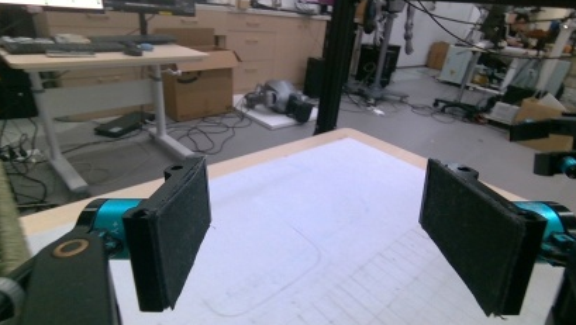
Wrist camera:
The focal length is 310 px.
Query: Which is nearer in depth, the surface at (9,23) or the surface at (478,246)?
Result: The surface at (478,246).
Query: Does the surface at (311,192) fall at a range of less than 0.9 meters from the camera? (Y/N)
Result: Y.
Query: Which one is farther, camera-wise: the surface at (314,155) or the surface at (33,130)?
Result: The surface at (33,130).
